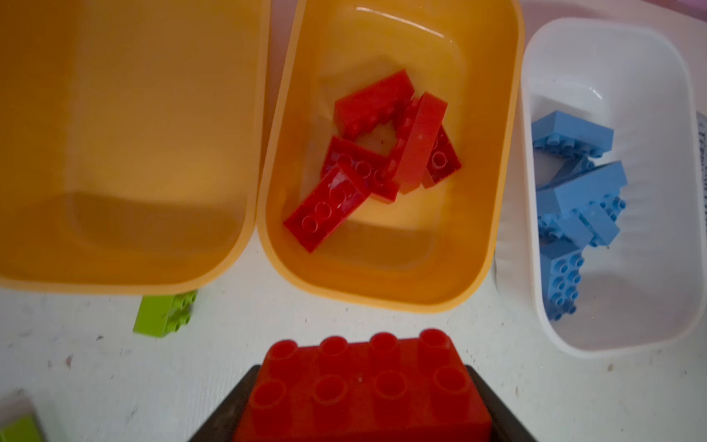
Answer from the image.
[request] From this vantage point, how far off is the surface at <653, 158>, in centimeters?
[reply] 25.1 centimeters
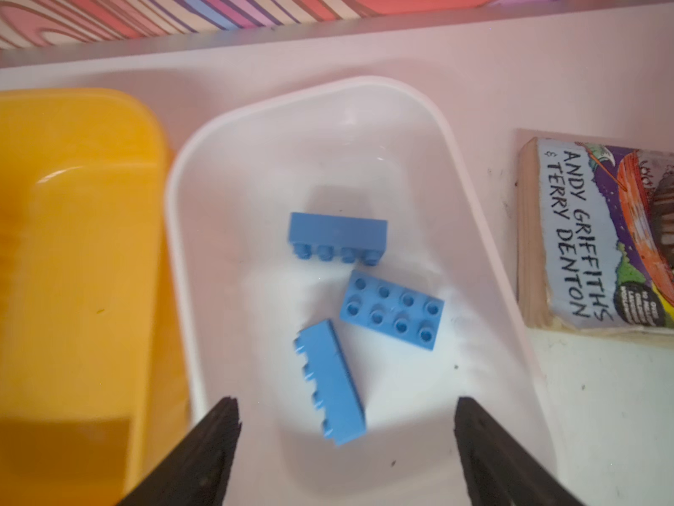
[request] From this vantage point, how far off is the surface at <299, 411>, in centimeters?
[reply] 19.2 centimeters
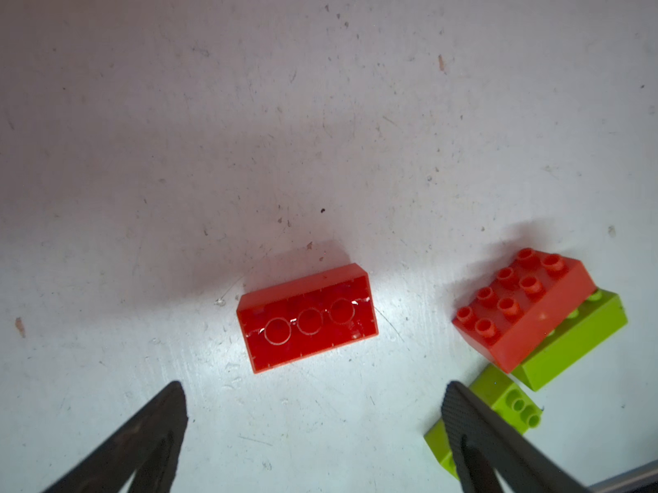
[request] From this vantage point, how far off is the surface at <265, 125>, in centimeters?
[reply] 13.5 centimeters
